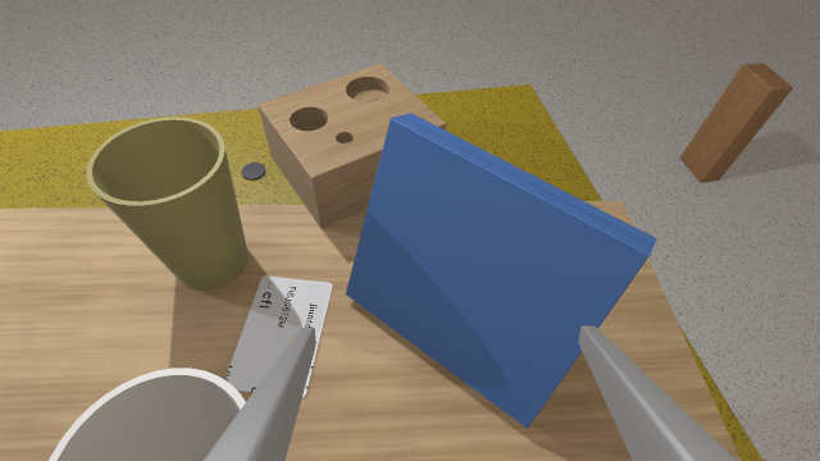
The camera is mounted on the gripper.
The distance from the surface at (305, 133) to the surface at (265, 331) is 0.15 m.
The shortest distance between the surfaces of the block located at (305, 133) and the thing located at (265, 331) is 0.05 m.
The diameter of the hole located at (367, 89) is 0.04 m.
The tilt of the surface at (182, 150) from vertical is 6 degrees.
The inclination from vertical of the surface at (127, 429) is 6 degrees.
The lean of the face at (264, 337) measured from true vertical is 90 degrees.
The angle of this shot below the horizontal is 52 degrees.
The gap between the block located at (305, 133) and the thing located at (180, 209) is 0.05 m.
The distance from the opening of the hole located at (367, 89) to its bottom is 0.01 m.
